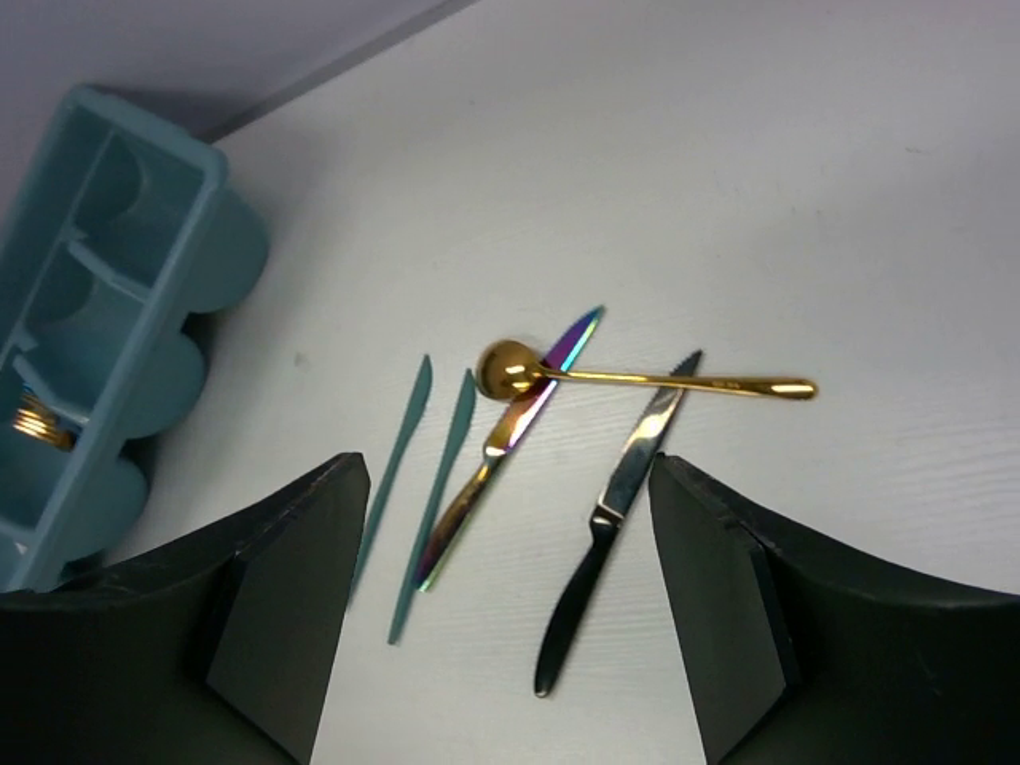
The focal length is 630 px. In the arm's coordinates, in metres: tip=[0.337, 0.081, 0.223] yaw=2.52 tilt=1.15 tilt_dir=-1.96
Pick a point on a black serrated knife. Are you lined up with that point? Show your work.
Black serrated knife: pixel (628, 477)
Spot straight below the gripper: (701, 503)
Gap right in the image ≈ -0.040 m
Gap up in the image ≈ 0.016 m
Image right, in the arm's axes = (cos(yaw), sin(yaw)) = (cos(2.52), sin(2.52)) = (-0.813, 0.582)
Image up, in the arm's axes = (-sin(yaw), cos(yaw)) = (-0.582, -0.813)
Move = gap right × image right + gap up × image up = -0.040 × (-0.813, 0.582) + 0.016 × (-0.582, -0.813) = (0.023, -0.036) m
New position = tip + move = (0.337, 0.081) + (0.023, -0.036) = (0.360, 0.045) m
Length of the move = √(0.023² + (-0.036)²) = 0.043 m
Lined up (within 0.02 m)? 0.043 ≥ 0.02, so no
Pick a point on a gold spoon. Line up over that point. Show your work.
Gold spoon: pixel (507, 370)
Spot straight below the gripper: (701, 503)
Gap right in the image ≈ -0.115 m
Gap up in the image ≈ 0.089 m
Image right, in the arm's axes = (cos(yaw), sin(yaw)) = (cos(2.52), sin(2.52)) = (-0.813, 0.582)
Image up, in the arm's axes = (-sin(yaw), cos(yaw)) = (-0.582, -0.813)
Move = gap right × image right + gap up × image up = -0.115 × (-0.813, 0.582) + 0.089 × (-0.582, -0.813) = (0.042, -0.139) m
New position = tip + move = (0.337, 0.081) + (0.042, -0.139) = (0.379, -0.058) m
Length of the move = √(0.042² + (-0.139)²) = 0.145 m
Lined up to begin with (within 0.02 m)? 0.145 ≥ 0.02, so no
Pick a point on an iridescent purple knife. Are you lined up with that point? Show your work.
Iridescent purple knife: pixel (526, 407)
Spot straight below the gripper: (701, 503)
Gap right in the image ≈ -0.103 m
Gap up in the image ≈ 0.064 m
Image right, in the arm's axes = (cos(yaw), sin(yaw)) = (cos(2.52), sin(2.52)) = (-0.813, 0.582)
Image up, in the arm's axes = (-sin(yaw), cos(yaw)) = (-0.582, -0.813)
Move = gap right × image right + gap up × image up = -0.103 × (-0.813, 0.582) + 0.064 × (-0.582, -0.813) = (0.046, -0.112) m
New position = tip + move = (0.337, 0.081) + (0.046, -0.112) = (0.383, -0.031) m
Length of the move = √(0.046² + (-0.112)²) = 0.121 m
Lined up (within 0.02 m)? 0.121 ≥ 0.02, so no
